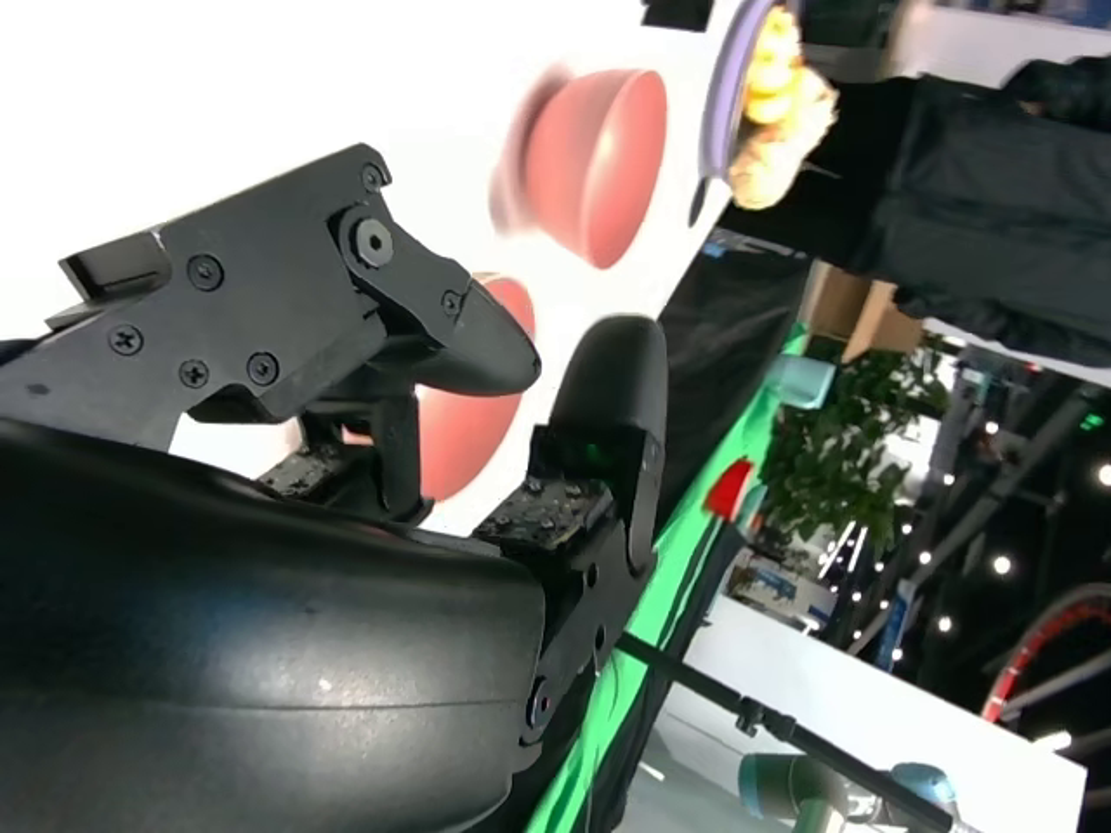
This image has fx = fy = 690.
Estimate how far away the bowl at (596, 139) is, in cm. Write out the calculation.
True size ≈ 10.0 cm
Opposite edges: (571, 251), (612, 69)
Apparent size = √((612 − 571)² + (251 − 69)²) = 187 px
Distance = focal length × true size ÷ apparent size = 690 × 10.0 ÷ 187 = 36.9 cm
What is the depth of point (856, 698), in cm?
171.0
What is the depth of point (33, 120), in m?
0.18
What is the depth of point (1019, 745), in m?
1.66
